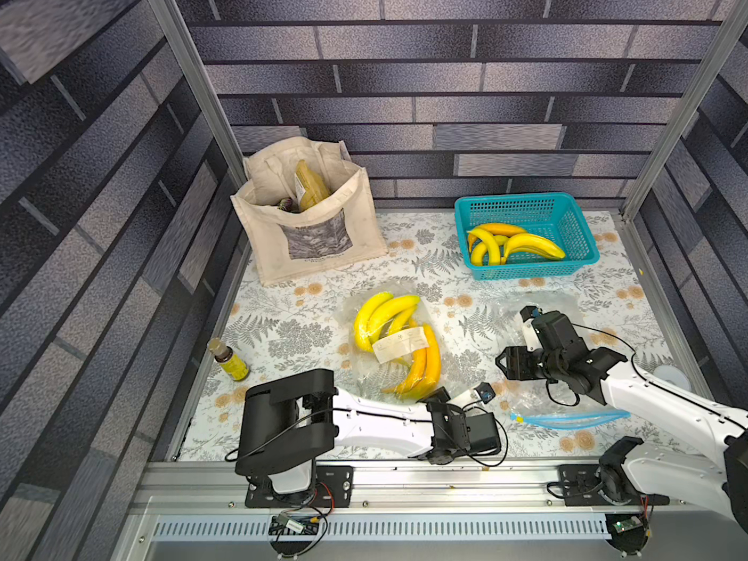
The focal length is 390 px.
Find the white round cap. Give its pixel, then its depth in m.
(671, 374), 0.843 m
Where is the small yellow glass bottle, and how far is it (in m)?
(234, 365), 0.840 m
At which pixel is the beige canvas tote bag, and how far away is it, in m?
(345, 228), 0.988 m
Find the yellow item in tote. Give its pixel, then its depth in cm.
(316, 188), 95.7 cm
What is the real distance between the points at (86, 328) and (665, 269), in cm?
131.6
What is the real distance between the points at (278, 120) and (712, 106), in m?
1.075
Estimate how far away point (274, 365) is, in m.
0.915
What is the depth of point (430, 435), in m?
0.555
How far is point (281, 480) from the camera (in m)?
0.597
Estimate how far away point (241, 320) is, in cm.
99.5
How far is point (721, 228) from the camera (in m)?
0.880
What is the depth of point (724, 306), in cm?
87.1
